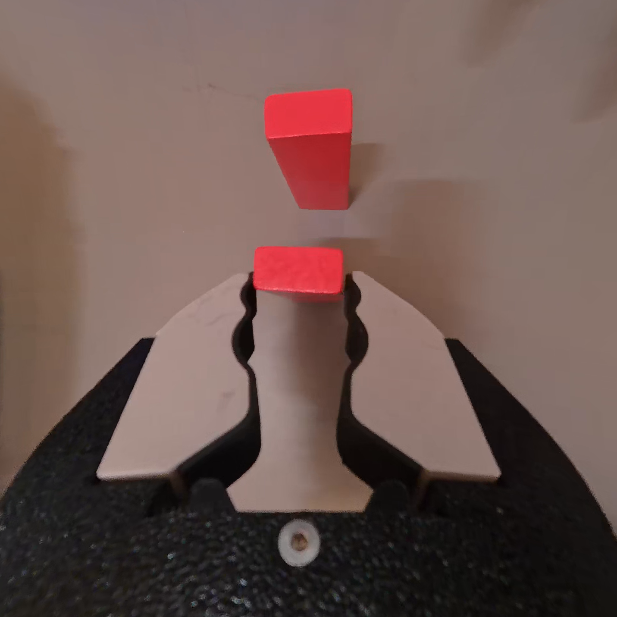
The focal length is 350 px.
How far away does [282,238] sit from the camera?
20.5cm

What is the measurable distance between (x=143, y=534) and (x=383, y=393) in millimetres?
51

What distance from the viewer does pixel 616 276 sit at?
18.7 centimetres

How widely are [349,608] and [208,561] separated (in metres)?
0.02

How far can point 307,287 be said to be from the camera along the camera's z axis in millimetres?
113

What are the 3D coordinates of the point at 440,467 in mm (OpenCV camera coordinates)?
(24, 28, 63)

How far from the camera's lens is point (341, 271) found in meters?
0.11

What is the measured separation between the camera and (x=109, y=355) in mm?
216

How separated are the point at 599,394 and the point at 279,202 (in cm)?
20.4

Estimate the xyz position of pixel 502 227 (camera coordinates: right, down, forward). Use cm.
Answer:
(10.6, -4.5, 19.3)

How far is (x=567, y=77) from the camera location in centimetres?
18.9

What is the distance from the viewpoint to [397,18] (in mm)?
198

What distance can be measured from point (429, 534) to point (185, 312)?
0.08 m

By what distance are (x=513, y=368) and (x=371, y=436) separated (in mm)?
159

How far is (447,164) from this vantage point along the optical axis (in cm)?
19.6

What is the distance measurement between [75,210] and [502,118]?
261 mm

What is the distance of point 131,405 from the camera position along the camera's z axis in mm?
73

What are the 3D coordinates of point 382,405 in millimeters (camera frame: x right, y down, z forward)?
(15, 21, 75)
